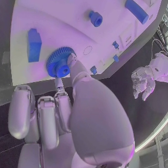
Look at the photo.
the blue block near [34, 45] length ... 3 cm.
